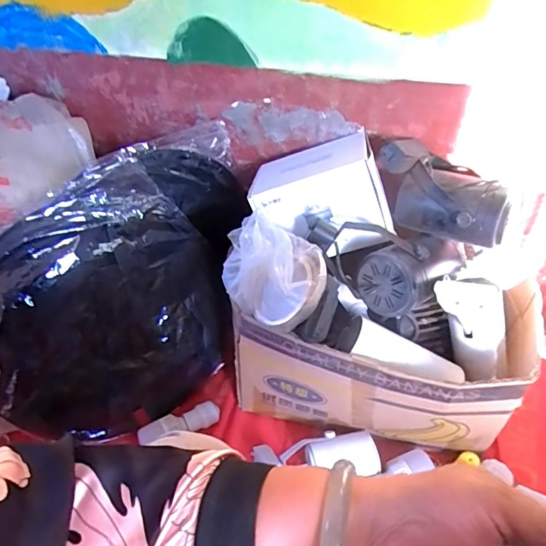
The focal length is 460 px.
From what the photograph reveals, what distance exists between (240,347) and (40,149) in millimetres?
482

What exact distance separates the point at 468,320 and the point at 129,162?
1.842ft

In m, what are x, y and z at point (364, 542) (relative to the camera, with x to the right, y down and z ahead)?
(0.048, 0.142, 0.244)

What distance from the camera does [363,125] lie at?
745mm

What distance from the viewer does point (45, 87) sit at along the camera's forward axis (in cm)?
89.9

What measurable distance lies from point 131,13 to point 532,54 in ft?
1.870

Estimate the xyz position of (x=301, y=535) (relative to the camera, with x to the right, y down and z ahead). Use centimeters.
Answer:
(1.5, 14.1, 24.9)

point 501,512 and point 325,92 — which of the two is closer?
point 501,512

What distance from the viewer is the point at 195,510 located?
25.9cm

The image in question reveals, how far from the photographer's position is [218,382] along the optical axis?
943mm

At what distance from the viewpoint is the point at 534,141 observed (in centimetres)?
69.9

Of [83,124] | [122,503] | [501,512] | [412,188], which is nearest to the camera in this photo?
[501,512]

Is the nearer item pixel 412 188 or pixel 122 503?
pixel 122 503

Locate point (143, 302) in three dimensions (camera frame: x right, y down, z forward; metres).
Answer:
(-0.219, 0.050, 0.785)

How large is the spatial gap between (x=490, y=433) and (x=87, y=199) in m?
0.719

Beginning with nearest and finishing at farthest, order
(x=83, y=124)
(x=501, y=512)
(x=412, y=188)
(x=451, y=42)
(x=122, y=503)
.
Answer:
(x=501, y=512), (x=122, y=503), (x=451, y=42), (x=412, y=188), (x=83, y=124)

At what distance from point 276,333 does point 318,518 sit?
420 mm

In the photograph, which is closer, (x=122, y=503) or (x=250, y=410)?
(x=122, y=503)

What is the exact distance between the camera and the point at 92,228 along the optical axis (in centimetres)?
71.0

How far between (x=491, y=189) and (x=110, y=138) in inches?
28.09

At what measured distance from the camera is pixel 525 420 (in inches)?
33.96

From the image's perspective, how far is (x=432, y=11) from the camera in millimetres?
1041

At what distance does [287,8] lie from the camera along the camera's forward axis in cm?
66.5
